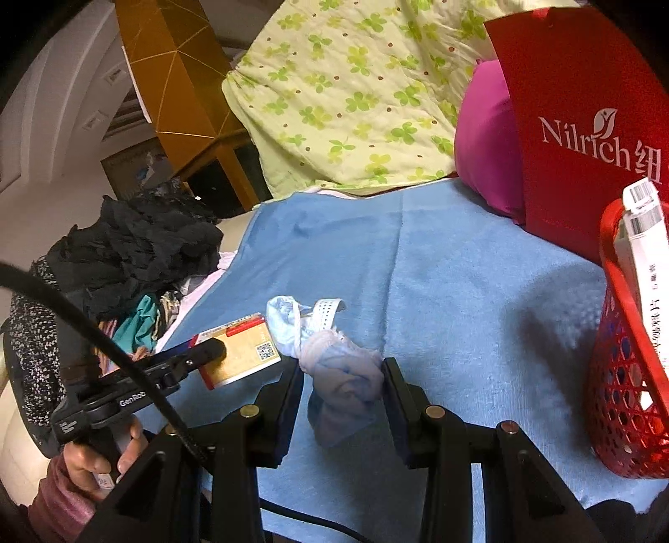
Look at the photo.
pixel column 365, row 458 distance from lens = 186 mm
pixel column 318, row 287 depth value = 437 mm
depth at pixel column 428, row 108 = 720 mm
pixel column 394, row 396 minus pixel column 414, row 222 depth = -384 mm
